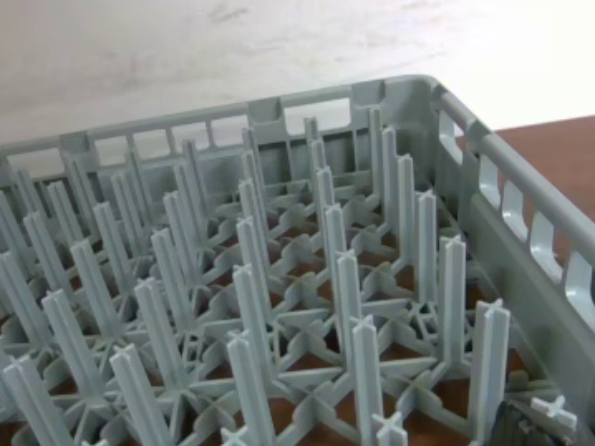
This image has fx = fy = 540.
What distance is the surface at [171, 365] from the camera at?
30.7 centimeters
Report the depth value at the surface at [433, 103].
47.2 centimeters
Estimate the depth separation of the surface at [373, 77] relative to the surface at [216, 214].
7.9 centimeters
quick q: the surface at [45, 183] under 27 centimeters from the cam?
no
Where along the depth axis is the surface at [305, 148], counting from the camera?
52.9 centimeters
